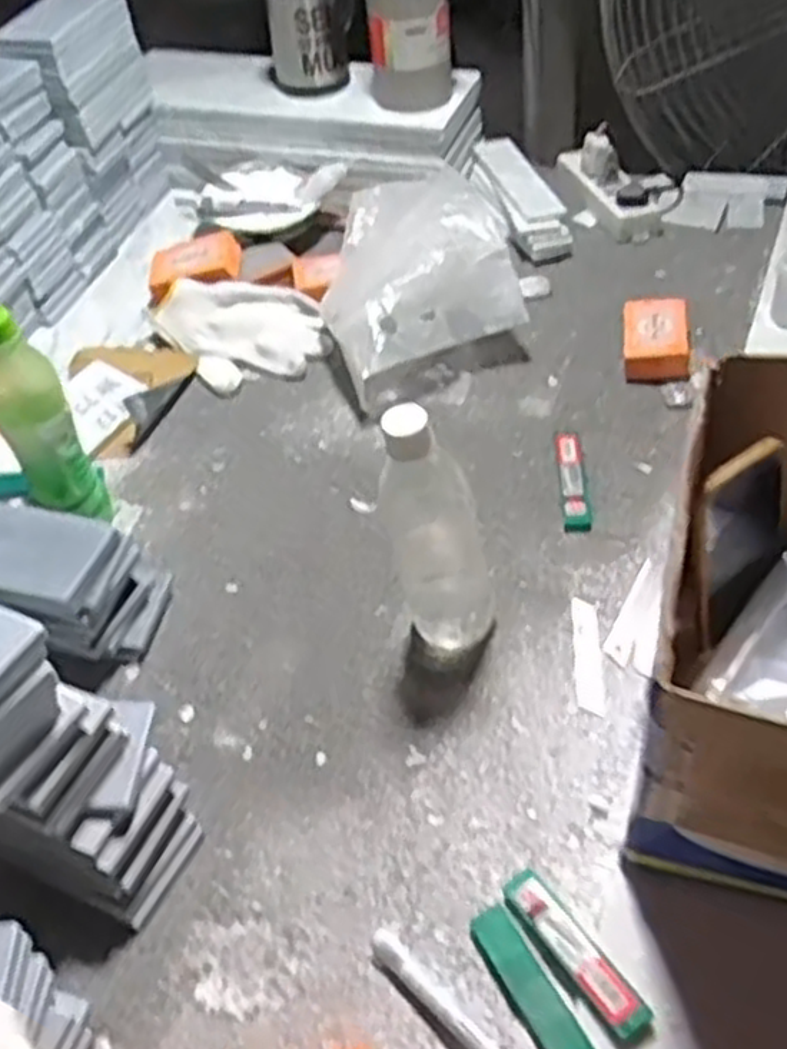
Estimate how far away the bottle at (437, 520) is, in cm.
71.7
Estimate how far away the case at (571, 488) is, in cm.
87.5
